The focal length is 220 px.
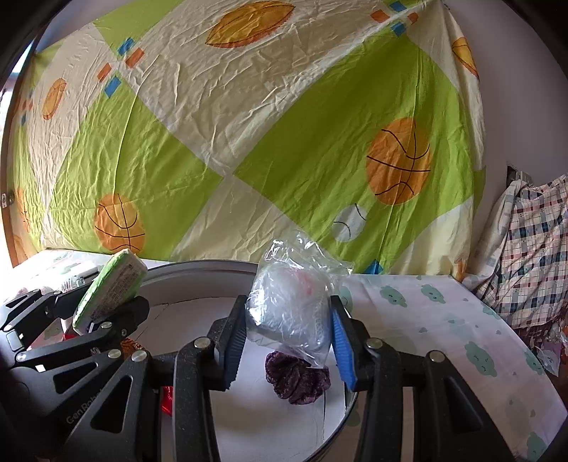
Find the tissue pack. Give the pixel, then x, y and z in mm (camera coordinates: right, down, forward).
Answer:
(110,295), at (-111, 32, 101)

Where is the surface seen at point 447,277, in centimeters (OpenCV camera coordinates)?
(35.6, 7.3, 38.3)

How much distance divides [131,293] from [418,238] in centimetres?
44.6

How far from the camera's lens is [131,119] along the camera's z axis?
26.8cm

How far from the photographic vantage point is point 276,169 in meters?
0.34

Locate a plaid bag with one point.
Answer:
(525, 255)

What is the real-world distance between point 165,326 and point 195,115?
12.23 inches

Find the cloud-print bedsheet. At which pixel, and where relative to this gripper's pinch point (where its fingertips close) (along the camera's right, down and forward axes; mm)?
(444, 320), offset (239, 79, 125)

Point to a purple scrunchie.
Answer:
(296, 379)

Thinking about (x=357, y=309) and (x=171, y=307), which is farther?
(x=357, y=309)

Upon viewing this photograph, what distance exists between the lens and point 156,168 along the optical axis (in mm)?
309

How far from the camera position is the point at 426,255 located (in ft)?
1.27

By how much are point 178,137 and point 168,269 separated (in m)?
0.21

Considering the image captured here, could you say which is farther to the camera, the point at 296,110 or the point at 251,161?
the point at 251,161

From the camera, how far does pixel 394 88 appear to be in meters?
0.28

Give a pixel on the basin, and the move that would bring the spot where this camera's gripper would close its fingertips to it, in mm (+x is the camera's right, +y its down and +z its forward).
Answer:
(199, 268), offset (-116, -6, 142)

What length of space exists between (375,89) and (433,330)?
0.39m

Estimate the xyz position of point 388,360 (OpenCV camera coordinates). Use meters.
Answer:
(0.036, 0.041, 0.063)

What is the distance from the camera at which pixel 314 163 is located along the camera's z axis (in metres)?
0.34

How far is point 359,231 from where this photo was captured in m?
0.37

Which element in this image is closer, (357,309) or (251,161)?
(357,309)

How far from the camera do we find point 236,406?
0.474 ft
